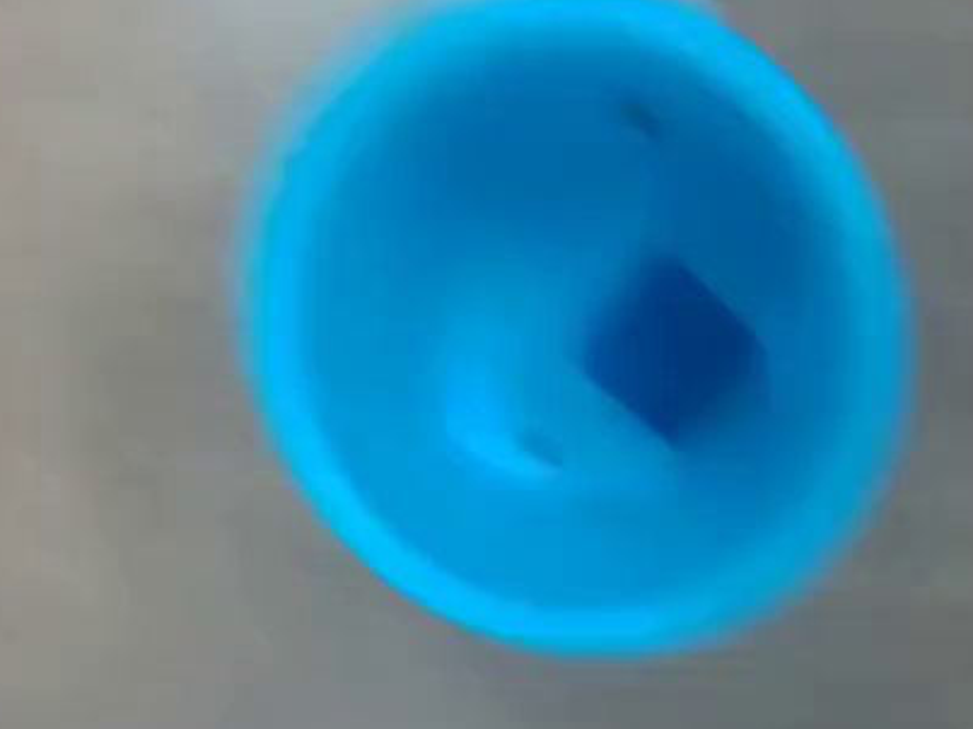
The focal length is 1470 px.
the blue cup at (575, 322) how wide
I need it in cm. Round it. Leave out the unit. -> 10
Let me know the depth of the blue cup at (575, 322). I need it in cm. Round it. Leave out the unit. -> 29
